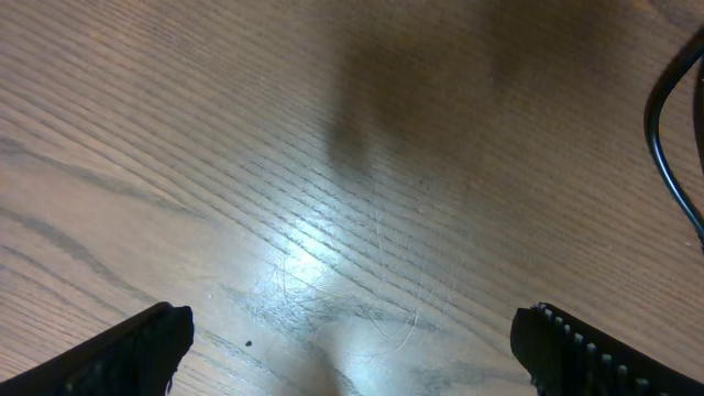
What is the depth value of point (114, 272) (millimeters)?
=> 212 millimeters
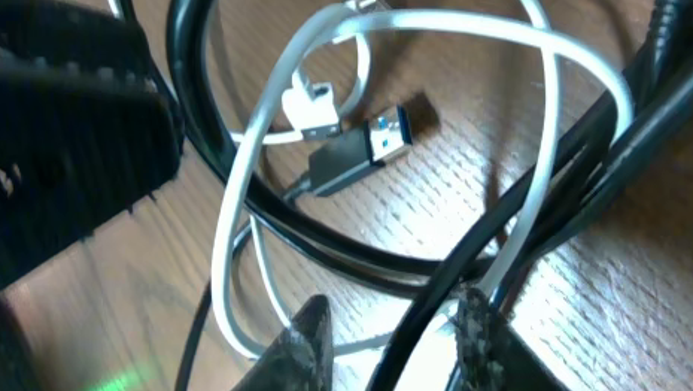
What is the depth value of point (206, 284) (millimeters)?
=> 212 millimeters
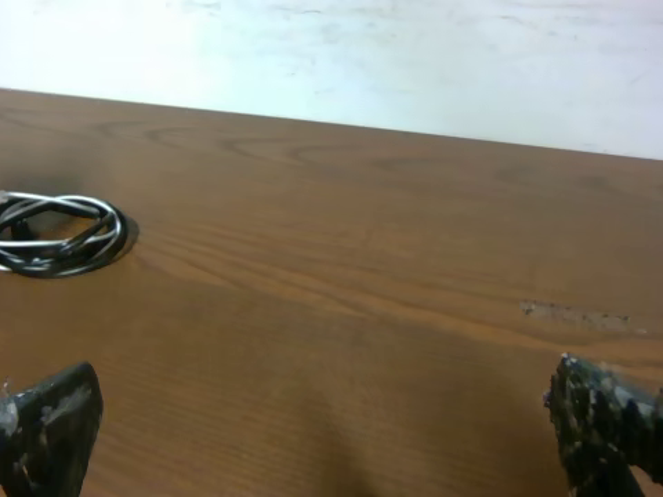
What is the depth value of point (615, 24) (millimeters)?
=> 454 millimeters
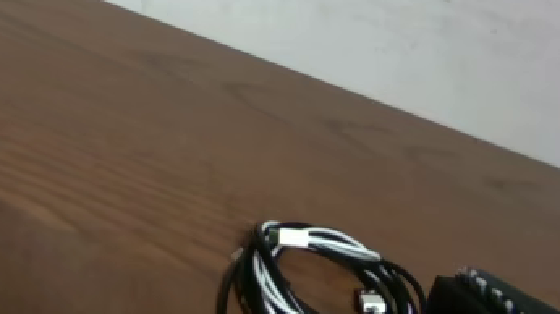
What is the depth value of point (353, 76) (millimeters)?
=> 633 millimeters
